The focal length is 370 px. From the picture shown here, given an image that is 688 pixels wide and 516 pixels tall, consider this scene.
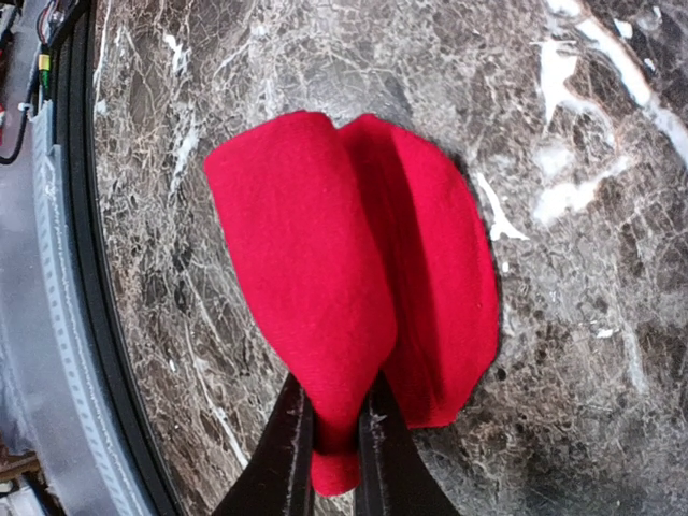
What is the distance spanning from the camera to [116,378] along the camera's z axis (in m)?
0.179

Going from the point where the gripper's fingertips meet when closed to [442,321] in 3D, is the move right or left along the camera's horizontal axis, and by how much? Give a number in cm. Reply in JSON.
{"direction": "right", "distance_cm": 2.4}

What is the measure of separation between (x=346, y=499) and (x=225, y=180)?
0.106m

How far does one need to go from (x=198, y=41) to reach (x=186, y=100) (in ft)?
0.083

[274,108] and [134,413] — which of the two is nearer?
[274,108]

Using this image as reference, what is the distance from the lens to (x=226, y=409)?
131 millimetres

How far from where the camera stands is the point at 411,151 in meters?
0.079

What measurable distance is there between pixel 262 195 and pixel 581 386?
0.085 metres

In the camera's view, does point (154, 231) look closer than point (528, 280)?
No

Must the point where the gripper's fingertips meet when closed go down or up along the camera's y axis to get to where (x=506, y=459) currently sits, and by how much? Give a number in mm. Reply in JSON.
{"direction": "down", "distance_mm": 22}

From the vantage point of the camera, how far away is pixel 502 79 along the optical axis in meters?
0.072

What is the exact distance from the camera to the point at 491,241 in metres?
0.078

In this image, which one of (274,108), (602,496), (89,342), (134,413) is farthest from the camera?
(89,342)

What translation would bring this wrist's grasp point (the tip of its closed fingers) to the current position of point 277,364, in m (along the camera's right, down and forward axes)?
(-0.019, 0.004, 0.034)

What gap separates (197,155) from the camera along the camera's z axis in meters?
0.125

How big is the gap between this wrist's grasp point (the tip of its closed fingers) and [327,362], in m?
0.014

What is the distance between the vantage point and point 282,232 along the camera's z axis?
0.075 meters

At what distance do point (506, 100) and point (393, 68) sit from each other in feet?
0.099

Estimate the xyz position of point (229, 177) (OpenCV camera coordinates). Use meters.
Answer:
(-0.023, -0.018, 0.078)

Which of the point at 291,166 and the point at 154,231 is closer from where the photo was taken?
the point at 291,166

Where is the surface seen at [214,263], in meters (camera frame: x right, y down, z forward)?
(-0.041, 0.002, 0.124)

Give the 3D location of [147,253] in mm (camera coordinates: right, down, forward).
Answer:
(-81, -3, 147)

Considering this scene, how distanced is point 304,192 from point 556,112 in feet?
0.193

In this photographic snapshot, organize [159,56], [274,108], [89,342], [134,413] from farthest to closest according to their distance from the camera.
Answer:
[89,342]
[134,413]
[159,56]
[274,108]

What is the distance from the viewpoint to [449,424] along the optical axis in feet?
0.282

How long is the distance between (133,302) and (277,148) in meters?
0.126

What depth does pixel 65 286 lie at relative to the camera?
199 millimetres
